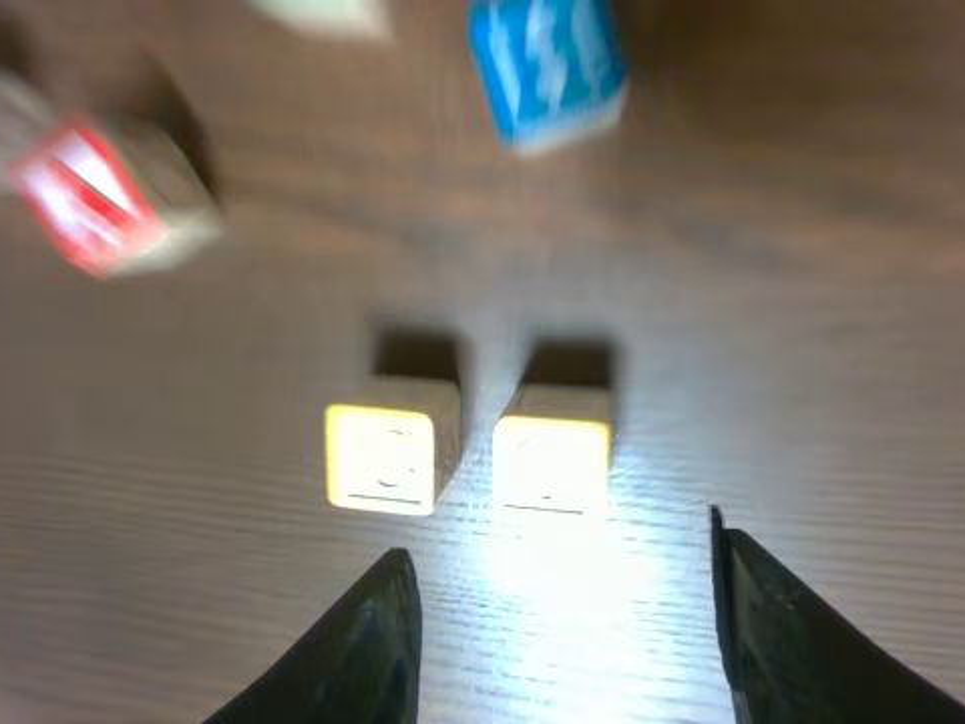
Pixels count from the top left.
alignment offset from the gripper's centerline to the blue-topped block at (545, 43) - 2 mm left, 75 mm up.
approach-axis distance from fingertips to the blue-topped block at (545, 43) - 95 mm.
